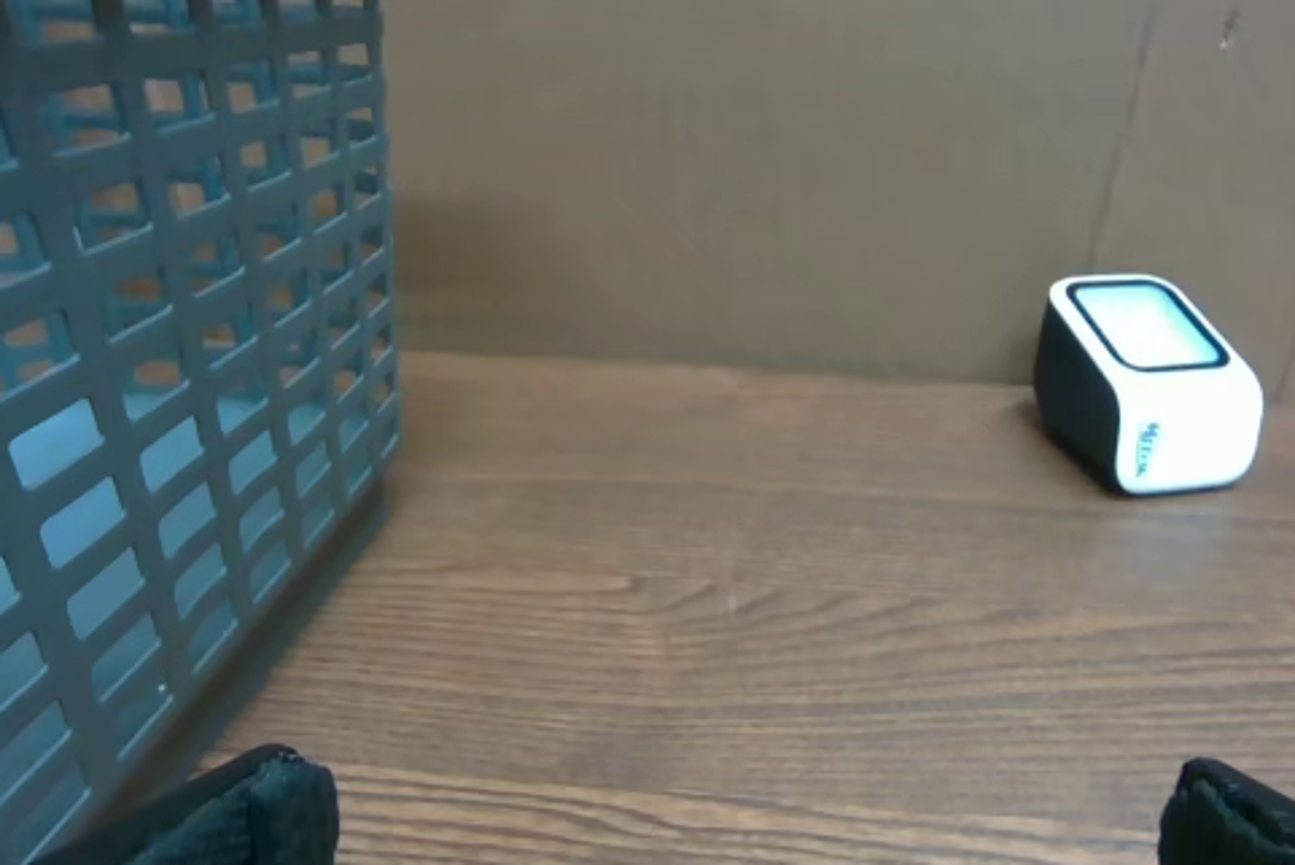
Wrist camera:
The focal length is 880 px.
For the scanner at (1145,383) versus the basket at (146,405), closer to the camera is the basket.
